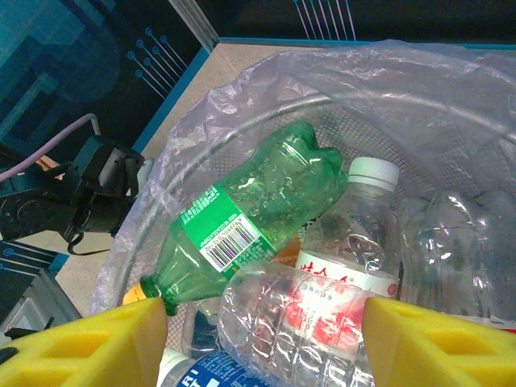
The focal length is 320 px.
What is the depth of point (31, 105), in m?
0.629
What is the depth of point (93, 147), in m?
0.373
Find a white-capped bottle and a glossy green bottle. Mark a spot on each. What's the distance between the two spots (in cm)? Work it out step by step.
White-capped bottle: at (359, 218), depth ≈ 19.2 cm
Glossy green bottle: at (258, 210), depth ≈ 18.0 cm
Gap across the image ≈ 6.2 cm
Depth gap = 19.2 − 18.0 = 1.2 cm
Distance = √(gap across the image² + depth gap²) = √(6.2² + 1.2²) = 6.3 cm
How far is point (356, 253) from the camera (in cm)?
18.3
